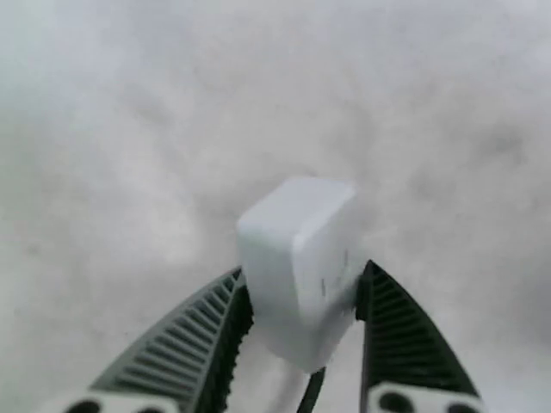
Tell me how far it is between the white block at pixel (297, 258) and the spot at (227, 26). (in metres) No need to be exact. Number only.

0.06

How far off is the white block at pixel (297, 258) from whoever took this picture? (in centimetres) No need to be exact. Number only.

10

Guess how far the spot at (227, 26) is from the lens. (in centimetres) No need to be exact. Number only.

9

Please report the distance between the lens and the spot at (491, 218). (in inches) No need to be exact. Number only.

4

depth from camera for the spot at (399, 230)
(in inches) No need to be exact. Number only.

5

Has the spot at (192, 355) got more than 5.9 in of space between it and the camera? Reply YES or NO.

NO.

